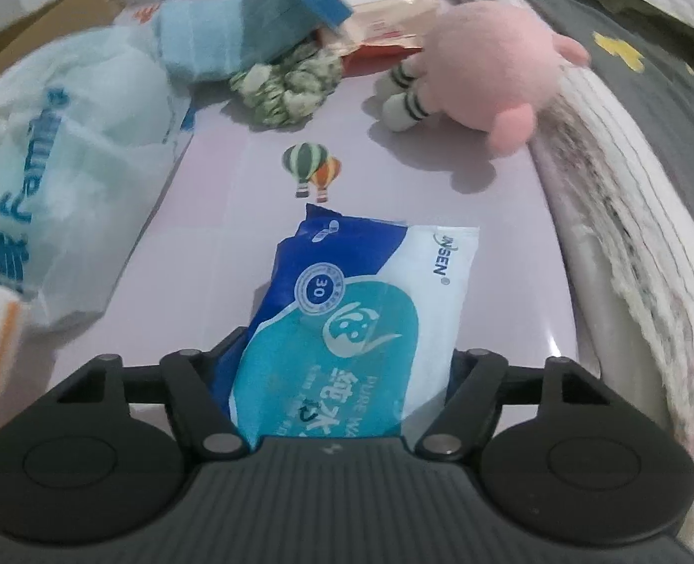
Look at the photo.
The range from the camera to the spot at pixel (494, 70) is 0.166 m.
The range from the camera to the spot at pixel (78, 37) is 0.174 m.
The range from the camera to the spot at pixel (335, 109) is 0.275 m.
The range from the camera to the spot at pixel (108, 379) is 0.074 m.
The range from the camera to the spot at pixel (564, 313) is 0.184 m.
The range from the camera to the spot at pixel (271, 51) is 0.252 m.
